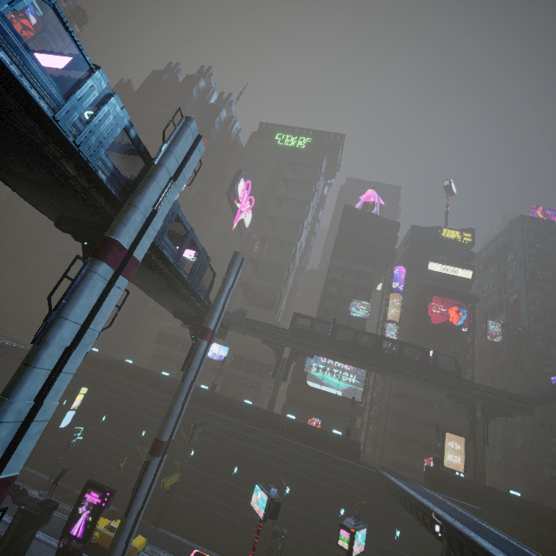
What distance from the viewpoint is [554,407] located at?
40750 millimetres

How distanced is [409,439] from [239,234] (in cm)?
4952

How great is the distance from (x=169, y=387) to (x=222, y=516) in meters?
15.5

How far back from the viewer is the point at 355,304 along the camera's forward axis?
4856cm

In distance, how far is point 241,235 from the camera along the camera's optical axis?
6328cm

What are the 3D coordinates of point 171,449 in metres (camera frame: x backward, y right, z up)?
(-32.97, -12.62, -20.35)

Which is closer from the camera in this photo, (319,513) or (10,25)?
(10,25)

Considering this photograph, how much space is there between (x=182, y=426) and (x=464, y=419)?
4026 cm

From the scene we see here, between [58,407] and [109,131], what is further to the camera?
[58,407]

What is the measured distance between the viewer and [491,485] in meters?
45.3

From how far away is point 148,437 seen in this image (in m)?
33.7

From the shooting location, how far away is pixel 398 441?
40812 millimetres

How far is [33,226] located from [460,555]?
8661 centimetres

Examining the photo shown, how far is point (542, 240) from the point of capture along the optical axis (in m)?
54.2

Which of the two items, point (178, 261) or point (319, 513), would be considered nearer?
point (178, 261)

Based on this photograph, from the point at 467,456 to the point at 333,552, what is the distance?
25527 millimetres

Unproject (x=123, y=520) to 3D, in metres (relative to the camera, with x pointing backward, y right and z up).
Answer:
(-18.98, -10.53, -16.58)

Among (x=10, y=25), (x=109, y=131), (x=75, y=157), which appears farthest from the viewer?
(x=109, y=131)

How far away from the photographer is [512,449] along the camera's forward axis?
42562 millimetres

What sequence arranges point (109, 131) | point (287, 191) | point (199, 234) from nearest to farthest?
point (109, 131) → point (287, 191) → point (199, 234)

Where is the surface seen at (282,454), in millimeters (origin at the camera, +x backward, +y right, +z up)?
(-31875, 548, -20271)

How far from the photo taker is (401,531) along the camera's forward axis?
28.5 metres

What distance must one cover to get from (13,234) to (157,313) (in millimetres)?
42887
